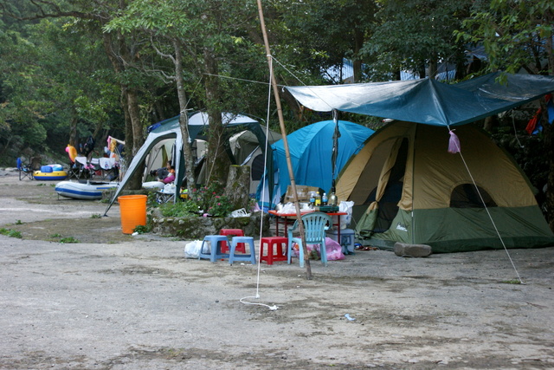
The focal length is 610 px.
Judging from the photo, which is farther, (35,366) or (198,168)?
(198,168)

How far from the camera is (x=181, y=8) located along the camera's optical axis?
11.6 m

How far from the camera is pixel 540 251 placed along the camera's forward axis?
32.6ft

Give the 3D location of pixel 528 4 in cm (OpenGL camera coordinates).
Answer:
(355, 254, -861)

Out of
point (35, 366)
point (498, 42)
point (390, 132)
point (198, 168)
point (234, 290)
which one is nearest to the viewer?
point (35, 366)

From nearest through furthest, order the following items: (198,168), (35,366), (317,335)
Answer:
1. (35,366)
2. (317,335)
3. (198,168)

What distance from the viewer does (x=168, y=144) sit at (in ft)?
87.8

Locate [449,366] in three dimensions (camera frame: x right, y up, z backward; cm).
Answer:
(120, -125, -422)

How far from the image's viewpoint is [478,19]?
30.0 ft

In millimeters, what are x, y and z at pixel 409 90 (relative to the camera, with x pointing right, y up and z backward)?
(2201, 1563, -10102)

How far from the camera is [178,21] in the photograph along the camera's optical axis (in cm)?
1129

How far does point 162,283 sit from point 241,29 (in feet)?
28.6

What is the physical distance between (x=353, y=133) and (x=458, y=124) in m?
5.74

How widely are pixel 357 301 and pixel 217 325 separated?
1.66m

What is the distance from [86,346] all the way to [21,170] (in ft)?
97.3

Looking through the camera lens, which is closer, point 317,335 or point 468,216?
point 317,335

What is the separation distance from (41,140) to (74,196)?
27680 mm

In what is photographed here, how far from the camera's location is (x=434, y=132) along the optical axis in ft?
34.9

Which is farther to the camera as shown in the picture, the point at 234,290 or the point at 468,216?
the point at 468,216

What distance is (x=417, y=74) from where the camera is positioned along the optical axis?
694 inches

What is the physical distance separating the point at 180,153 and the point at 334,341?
405 inches

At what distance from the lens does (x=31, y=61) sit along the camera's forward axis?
107 feet

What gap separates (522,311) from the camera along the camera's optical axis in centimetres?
589
